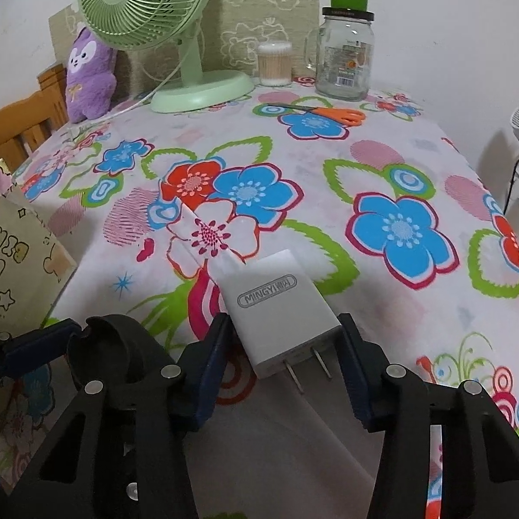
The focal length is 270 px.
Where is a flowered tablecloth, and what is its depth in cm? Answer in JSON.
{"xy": [398, 303], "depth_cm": 13.4}
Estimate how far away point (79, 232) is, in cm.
17.2
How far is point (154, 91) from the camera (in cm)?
34.4
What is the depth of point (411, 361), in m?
0.113
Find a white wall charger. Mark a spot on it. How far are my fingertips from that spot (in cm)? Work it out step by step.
Where the fingertips would meet: at (285, 326), depth ≈ 12.9 cm
White wall charger: at (277, 307), depth ≈ 10.8 cm
Forward = object depth - fingertip depth = 10.8 - 12.9 = -2.1 cm
Right of the fingertips ≈ -0.4 cm
Down from the fingertips ≈ -1.4 cm
Straight-line distance = √(forward² + right² + down²) = √((-2.1)² + (-0.4)² + (-1.4)²) = 2.6 cm
